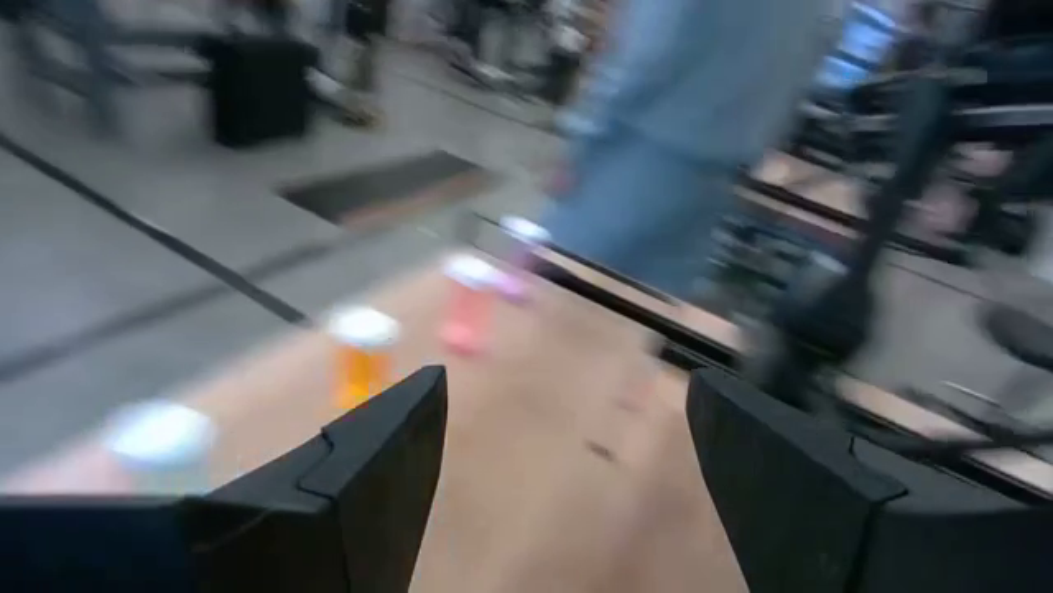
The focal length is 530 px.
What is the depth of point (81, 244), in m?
1.949
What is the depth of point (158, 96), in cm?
336.9
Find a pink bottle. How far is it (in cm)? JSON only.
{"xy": [469, 272], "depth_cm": 34.7}
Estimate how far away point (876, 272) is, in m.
0.571
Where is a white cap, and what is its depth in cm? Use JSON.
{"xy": [364, 328], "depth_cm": 27.0}
